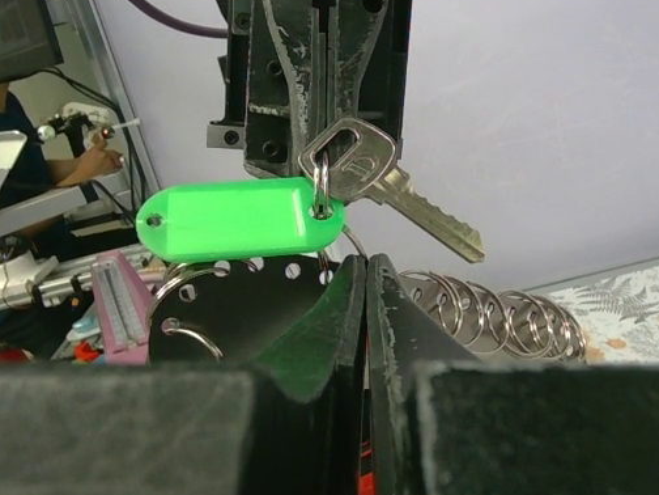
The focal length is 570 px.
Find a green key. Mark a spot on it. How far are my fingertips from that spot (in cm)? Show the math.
Where the fingertips would meet: at (367, 266), depth ≈ 14.9 cm
Green key: at (239, 219), depth ≈ 14.6 cm
Ahead = object depth − fingertip depth = 14.6 − 14.9 = -0.3 cm
Right of the fingertips ≈ -3.3 cm
Down from the fingertips ≈ -1.2 cm
Straight-line distance = √(ahead² + right² + down²) = √((-0.3)² + (-3.3)² + (-1.2)²) = 3.5 cm
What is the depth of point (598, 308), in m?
0.78
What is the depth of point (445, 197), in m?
0.90
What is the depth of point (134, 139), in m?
0.80
